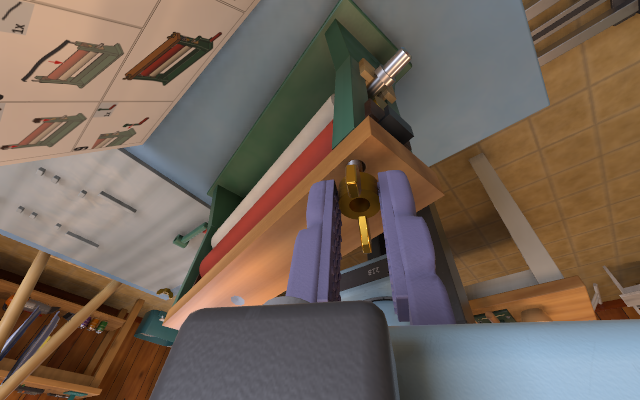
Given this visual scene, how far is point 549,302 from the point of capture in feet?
2.93

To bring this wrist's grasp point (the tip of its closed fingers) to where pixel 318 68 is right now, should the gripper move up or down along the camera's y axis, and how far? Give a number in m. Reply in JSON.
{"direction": "up", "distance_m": 0.147}

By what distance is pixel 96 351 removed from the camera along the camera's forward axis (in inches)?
113.93

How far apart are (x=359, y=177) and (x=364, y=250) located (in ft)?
0.11

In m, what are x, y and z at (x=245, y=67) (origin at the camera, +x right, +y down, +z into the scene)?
(-0.091, -0.162, 0.323)

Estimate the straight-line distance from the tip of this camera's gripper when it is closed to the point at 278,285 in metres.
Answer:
0.14

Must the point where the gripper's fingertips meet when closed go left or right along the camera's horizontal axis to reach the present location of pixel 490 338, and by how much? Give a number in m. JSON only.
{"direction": "right", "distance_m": 0.022}

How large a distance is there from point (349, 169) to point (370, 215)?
0.096ft

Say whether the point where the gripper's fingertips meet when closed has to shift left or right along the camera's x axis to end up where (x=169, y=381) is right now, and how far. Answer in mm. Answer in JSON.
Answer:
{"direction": "left", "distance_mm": 28}

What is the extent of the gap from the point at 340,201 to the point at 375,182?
1.7cm

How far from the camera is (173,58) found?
0.28 m

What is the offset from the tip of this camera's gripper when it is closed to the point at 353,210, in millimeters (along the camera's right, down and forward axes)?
(6, 8, -4)

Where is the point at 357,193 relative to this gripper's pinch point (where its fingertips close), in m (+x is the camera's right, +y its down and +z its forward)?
(0.004, 0.001, -0.025)

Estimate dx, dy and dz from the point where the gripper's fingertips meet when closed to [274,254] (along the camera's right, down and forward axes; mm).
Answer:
(-42, 43, 73)

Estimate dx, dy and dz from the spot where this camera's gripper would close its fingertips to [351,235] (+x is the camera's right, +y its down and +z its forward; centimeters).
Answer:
(1.1, 2.6, 5.2)

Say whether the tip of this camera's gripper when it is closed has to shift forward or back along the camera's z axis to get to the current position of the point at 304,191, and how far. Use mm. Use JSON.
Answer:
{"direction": "forward", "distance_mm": 32}

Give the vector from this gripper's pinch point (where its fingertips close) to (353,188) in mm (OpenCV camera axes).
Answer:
(3, 0, -27)

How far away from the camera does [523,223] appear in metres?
1.06

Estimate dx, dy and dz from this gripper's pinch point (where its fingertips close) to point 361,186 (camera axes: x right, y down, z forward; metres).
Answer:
(0.008, -0.002, -0.012)

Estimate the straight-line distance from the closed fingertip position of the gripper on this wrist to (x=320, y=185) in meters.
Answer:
0.01
